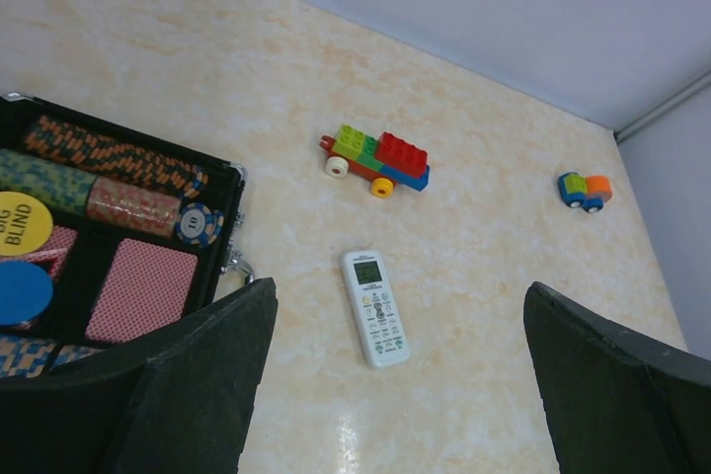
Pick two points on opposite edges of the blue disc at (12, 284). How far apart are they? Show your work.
True size ≈ 5.0 cm
Edges: (12, 261), (12, 326)
Size in the image = 326 − 261 = 65 px
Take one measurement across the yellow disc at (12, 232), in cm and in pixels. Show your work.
True size ≈ 5.1 cm
Edges: (12, 192), (12, 257)
Size in the image = 257 − 192 = 65 px
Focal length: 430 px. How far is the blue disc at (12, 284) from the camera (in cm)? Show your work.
Distance = focal length × true size ÷ size in the image = 430 × 5.0 ÷ 65 = 33.1 cm
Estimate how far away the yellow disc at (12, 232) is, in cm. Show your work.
Distance = focal length × true size ÷ size in the image = 430 × 5.1 ÷ 65 = 33.7 cm
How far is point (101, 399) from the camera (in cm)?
6.3
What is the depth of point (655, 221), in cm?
92.5
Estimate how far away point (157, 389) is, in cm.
7.8
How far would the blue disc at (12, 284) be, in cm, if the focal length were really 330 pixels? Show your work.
Distance = focal length × true size ÷ size in the image = 330 × 5.0 ÷ 65 = 25.4 cm
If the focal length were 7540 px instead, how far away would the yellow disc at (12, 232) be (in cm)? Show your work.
Distance = focal length × true size ÷ size in the image = 7540 × 5.1 ÷ 65 = 591.6 cm
